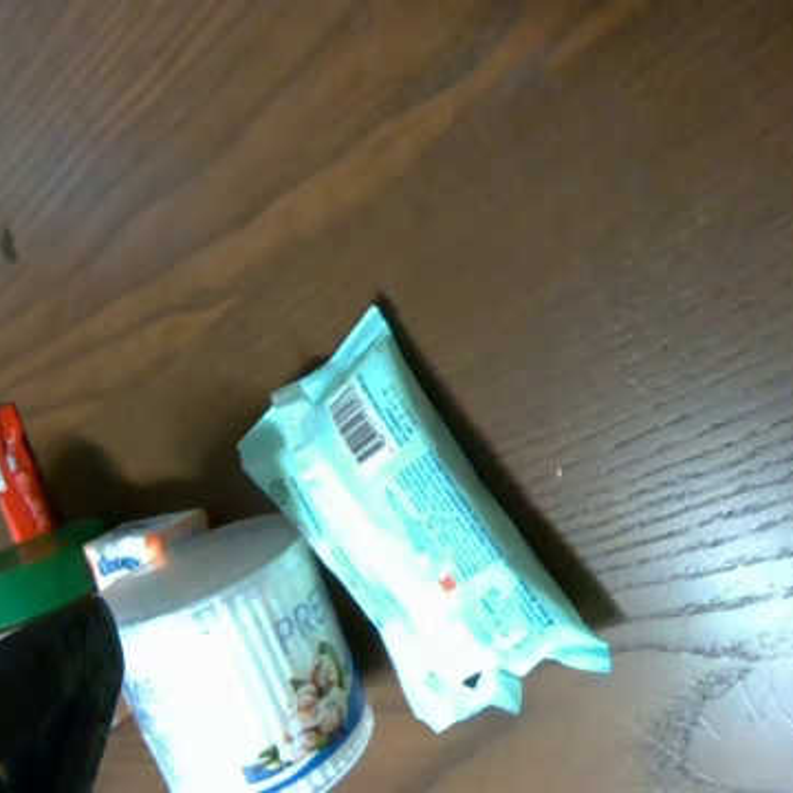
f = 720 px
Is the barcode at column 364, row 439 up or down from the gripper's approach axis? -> down
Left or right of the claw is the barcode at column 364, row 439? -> left
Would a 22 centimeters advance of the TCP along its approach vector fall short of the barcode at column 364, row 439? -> nope
